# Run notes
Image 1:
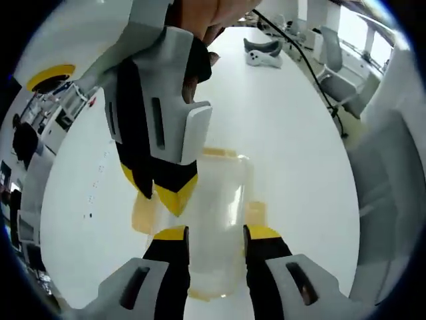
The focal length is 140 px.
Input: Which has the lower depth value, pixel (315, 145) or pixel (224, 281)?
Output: pixel (224, 281)
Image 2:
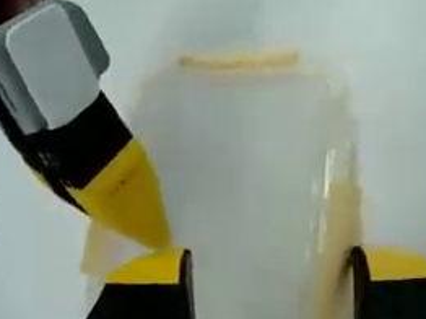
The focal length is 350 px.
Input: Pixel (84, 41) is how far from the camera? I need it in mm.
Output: 86 mm
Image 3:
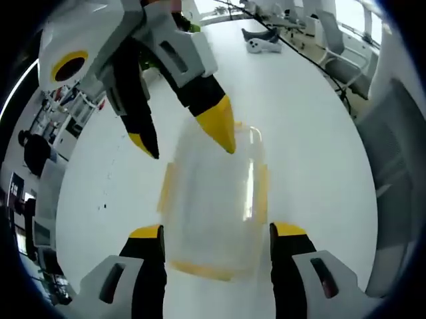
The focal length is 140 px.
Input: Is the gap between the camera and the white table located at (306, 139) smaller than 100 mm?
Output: no
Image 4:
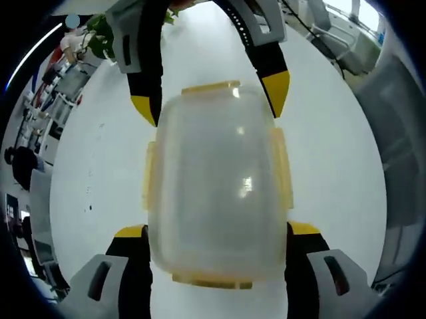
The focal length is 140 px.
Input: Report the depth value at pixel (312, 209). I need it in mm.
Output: 136 mm
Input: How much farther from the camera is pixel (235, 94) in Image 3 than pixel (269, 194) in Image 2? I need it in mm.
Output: 100 mm
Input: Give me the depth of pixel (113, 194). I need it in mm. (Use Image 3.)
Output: 260 mm
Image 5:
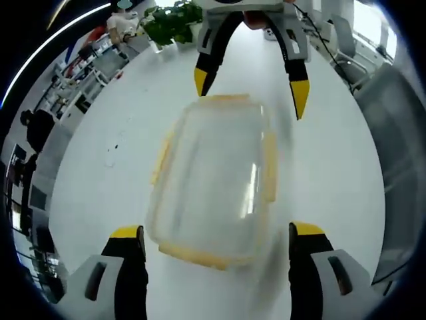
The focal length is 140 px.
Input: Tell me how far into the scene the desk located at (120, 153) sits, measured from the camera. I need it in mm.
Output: 265 mm
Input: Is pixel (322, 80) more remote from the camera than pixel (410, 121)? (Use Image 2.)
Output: yes
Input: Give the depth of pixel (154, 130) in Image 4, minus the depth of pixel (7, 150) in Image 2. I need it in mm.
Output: -134 mm
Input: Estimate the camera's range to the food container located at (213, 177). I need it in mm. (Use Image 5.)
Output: 197 mm
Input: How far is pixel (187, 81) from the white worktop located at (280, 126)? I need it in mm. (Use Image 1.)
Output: 260 mm
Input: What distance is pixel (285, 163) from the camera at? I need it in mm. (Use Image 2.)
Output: 208 mm
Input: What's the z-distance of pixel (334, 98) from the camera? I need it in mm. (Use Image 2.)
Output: 208 mm
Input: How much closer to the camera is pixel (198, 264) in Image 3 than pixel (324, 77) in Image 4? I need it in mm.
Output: 25 mm
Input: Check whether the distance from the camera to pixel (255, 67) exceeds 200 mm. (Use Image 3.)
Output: yes
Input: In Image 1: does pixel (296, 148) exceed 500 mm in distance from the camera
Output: no
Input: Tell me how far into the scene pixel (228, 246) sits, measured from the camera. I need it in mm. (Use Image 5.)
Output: 151 mm
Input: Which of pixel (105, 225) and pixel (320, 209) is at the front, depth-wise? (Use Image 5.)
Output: pixel (320, 209)
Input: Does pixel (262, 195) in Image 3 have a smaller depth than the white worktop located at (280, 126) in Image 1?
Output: yes
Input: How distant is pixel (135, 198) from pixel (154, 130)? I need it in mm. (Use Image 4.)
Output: 115 mm
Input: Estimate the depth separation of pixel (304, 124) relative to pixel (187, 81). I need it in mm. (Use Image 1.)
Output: 209 mm
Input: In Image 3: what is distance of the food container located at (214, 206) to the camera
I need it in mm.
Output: 202 mm
